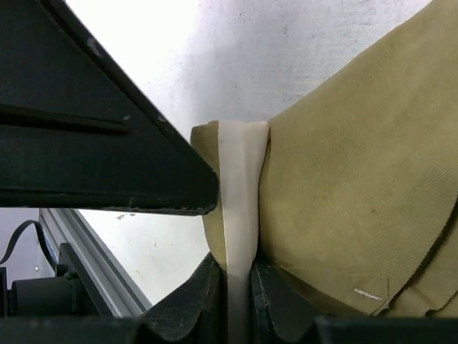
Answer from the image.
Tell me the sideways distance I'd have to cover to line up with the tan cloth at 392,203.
46 millimetres to the right

